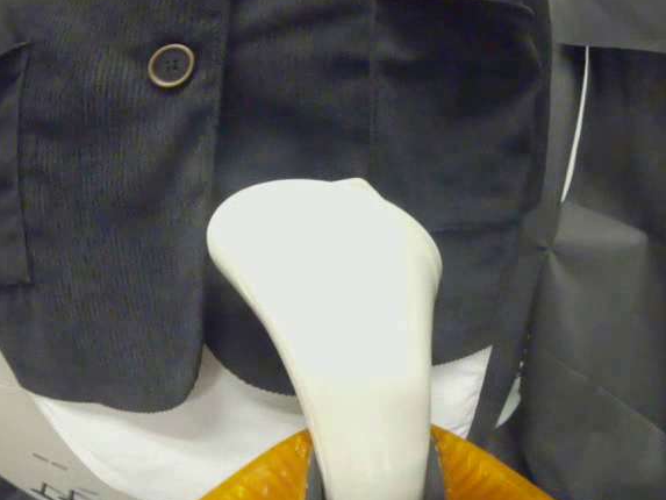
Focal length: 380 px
Input: Estimate the real-world distance between the spot at pixel (600, 478) and the black corduroy jacket near (114, 170). I need it in cm. Roughly is fine. Reply in plain English.
Output: Somewhere around 97cm.
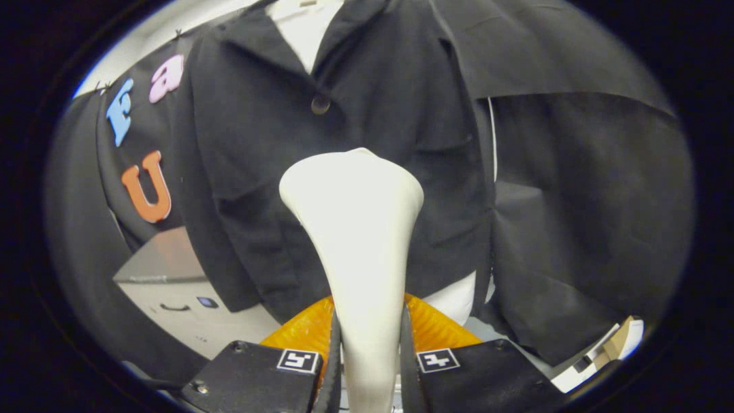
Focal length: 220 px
Input: Estimate the real-world distance between the dark round button near (321, 103) and the black button-front jacket near (331, 127). I need it in cm. Roughly is fine. Reply in plain English.
Output: Somewhere around 3cm.
